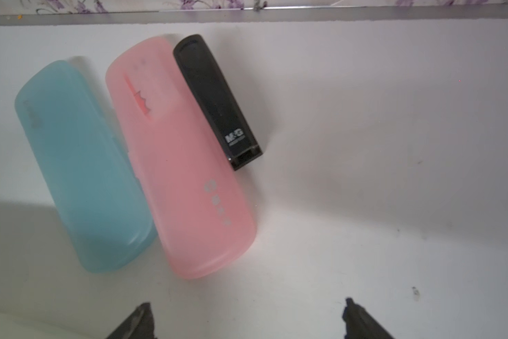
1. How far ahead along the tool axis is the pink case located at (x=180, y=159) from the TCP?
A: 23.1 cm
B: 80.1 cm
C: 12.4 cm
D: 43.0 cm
C: 12.4 cm
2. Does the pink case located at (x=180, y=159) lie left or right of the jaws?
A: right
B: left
B: left
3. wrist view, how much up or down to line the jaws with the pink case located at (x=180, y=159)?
up by 1.8 cm
